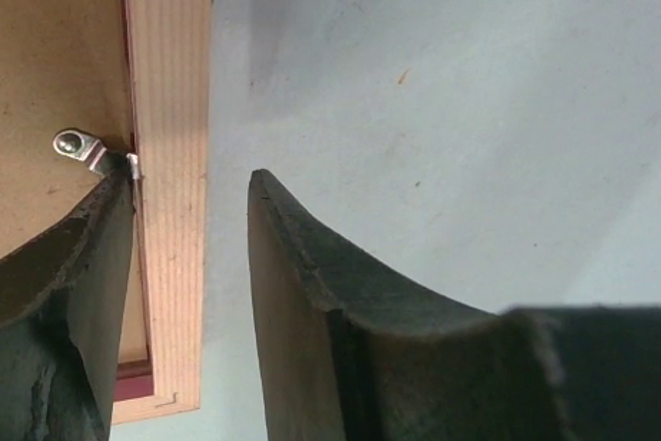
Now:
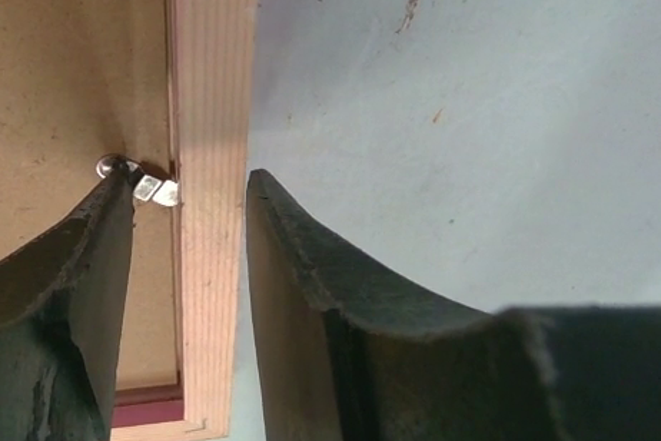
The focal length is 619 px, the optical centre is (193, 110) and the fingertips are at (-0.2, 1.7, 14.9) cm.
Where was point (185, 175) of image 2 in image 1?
[145, 147]
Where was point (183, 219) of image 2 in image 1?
[145, 193]
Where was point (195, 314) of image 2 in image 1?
[161, 289]
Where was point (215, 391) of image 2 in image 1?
[184, 365]
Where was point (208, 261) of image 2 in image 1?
[172, 235]
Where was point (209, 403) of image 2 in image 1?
[179, 376]
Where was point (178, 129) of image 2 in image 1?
[136, 100]
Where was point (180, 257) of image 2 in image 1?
[144, 231]
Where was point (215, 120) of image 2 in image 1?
[174, 89]
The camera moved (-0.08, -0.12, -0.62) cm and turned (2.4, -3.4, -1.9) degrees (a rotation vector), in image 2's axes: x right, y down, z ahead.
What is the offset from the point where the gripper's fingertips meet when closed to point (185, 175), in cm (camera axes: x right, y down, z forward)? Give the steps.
Same point in image 1: (145, 147)
Lens distortion: small
Without the rotation = (145, 147) rotated by (-2.4, 3.4, 1.9) degrees = (180, 172)
Shift in x = 180 − 185 = -5 px, too small to triangulate
Depth by eye ≈ 13.9 cm
Right of the camera = (x − centre x) × depth ÷ focal length = (185 − 193) × 13.9 ÷ 619 = -0.2 cm
Down from the camera = (y − centre y) × depth ÷ focal length = (175 − 110) × 13.9 ÷ 619 = 1.5 cm
Offset = (right, down, depth) − fingertips = (-0.2, 1.5, 13.9) − (-0.2, 1.7, 14.9) = (0.0, -0.2, -1.0) cm
Between the fingers? yes
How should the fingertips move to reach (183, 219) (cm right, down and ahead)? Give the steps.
Same point in image 1: (145, 193)
Lens distortion: small
Without the rotation = (145, 193) rotated by (-2.4, 3.4, 1.9) degrees = (178, 218)
Shift in x = 178 − 183 = -5 px, too small to triangulate
Depth by eye ≈ 14.7 cm
Right of the camera = (x − centre x) × depth ÷ focal length = (183 − 193) × 14.7 ÷ 619 = -0.2 cm
Down from the camera = (y − centre y) × depth ÷ focal length = (219 − 110) × 14.7 ÷ 619 = 2.6 cm
Offset = (right, down, depth) − fingertips = (-0.2, 2.6, 14.7) − (-0.2, 1.7, 14.9) = (0.0, 0.9, -0.2) cm
Between the fingers? yes
